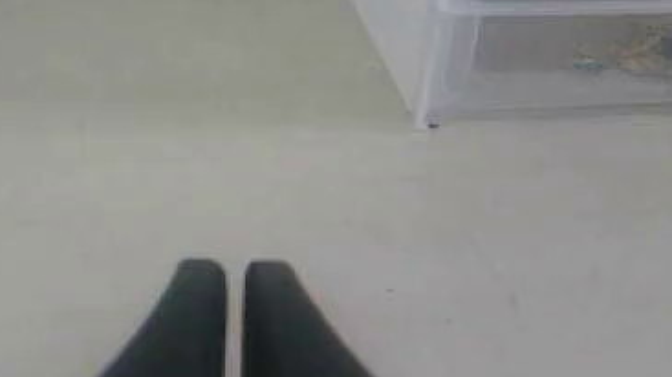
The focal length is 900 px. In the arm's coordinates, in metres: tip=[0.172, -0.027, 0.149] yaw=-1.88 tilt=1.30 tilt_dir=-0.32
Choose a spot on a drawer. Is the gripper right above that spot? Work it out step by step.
Drawer: at (544, 66)
Where the gripper would land: below the image
Error right in the image ≈ 0.164 m
Error up in the image ≈ 0.333 m
Image right, in the arm's axes = (cos(yaw), sin(yaw)) = (cos(-1.88), sin(-1.88)) = (-0.304, -0.953)
Image up, in the arm's axes = (-sin(yaw), cos(yaw)) = (0.953, -0.304)
Move = error right * image right + error up * image up = 0.164 * (-0.304, -0.953) + 0.333 * (0.953, -0.304) = (0.267, -0.258) m
Target = tip + move = (0.172, -0.027) + (0.267, -0.258) = (0.439, -0.285) m
Length of the move = sqrt(0.267^2 + (-0.258)^2) = 0.371 m
Lined up (within 0.02 m)? 0.371 >= 0.02, so no
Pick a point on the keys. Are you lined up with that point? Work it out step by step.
Keys: at (654, 52)
Where the gripper would land: below the image
Error right in the image ≈ 0.222 m
Error up in the image ≈ 0.338 m
Image right, in the arm's axes = (cos(yaw), sin(yaw)) = (cos(-1.88), sin(-1.88)) = (-0.304, -0.953)
Image up, in the arm's axes = (-sin(yaw), cos(yaw)) = (0.953, -0.304)
Move = error right * image right + error up * image up = 0.222 * (-0.304, -0.953) + 0.338 * (0.953, -0.304) = (0.255, -0.314) m
Target = tip + move = (0.172, -0.027) + (0.255, -0.314) = (0.427, -0.341) m
Length of the move = sqrt(0.255^2 + (-0.314)^2) = 0.405 m
Lined up (within 0.02 m)? 0.405 >= 0.02, so no
